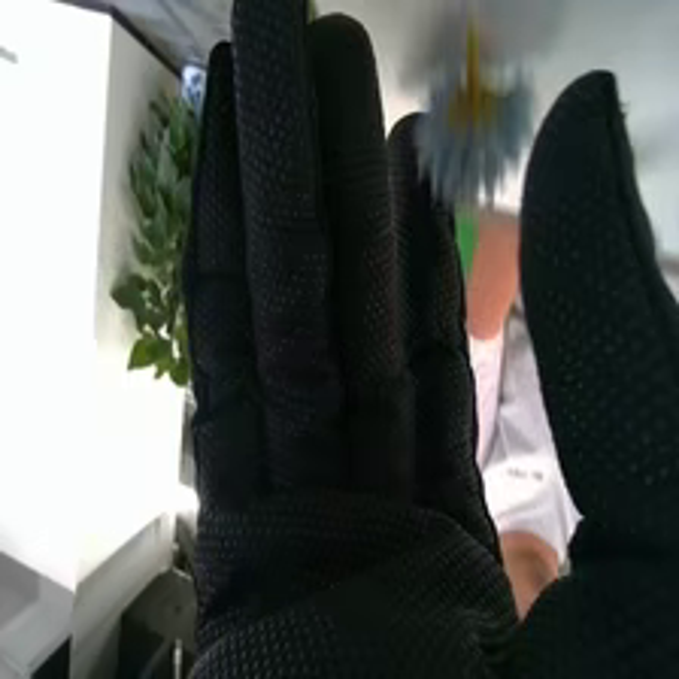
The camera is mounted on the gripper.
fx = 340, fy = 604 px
Which of the spot at [492, 450] or the spot at [183, 474] is the shorter distance from the camera?
spot at [492, 450]
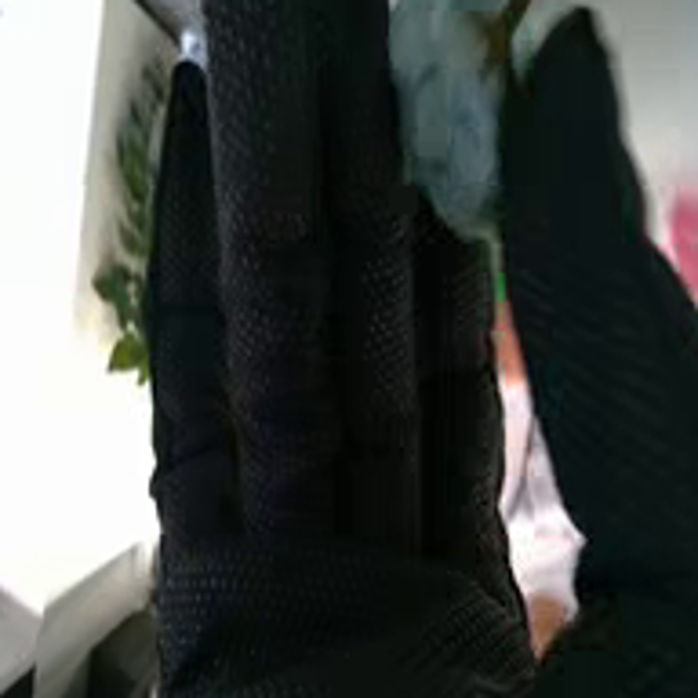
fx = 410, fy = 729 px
Which of the spot at [121, 688] or the spot at [5, 401] is the shorter distance from the camera?
spot at [5, 401]
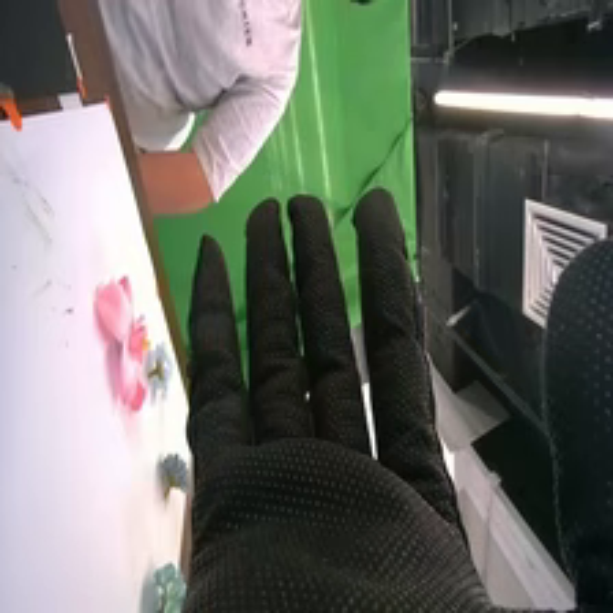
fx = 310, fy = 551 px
Which of the spot at [493, 548] or the spot at [316, 45] is the shorter distance from the camera?
spot at [316, 45]
